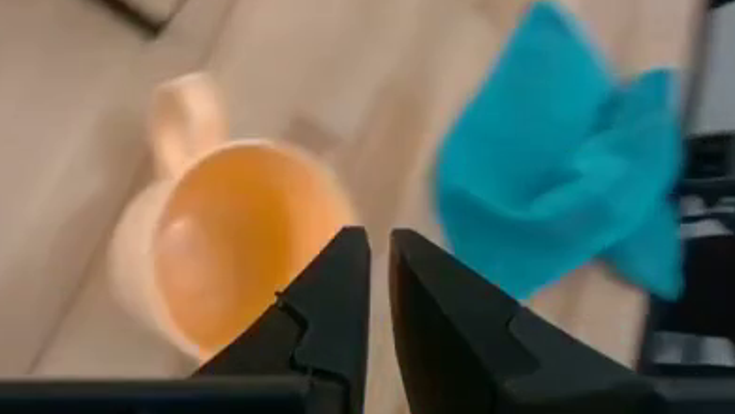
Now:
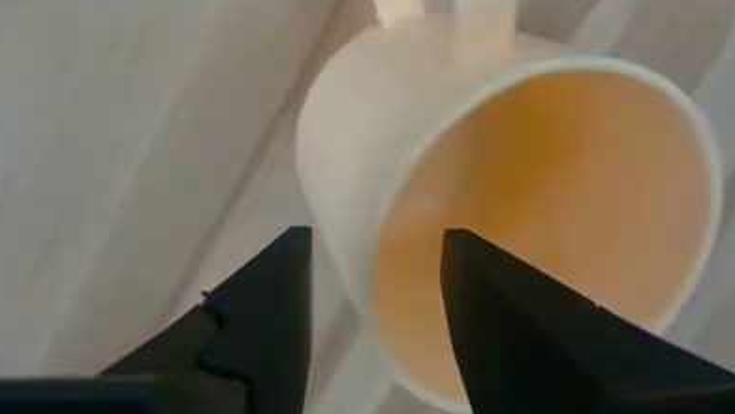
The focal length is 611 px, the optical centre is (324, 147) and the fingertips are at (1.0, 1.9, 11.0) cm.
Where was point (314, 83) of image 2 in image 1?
[121, 222]
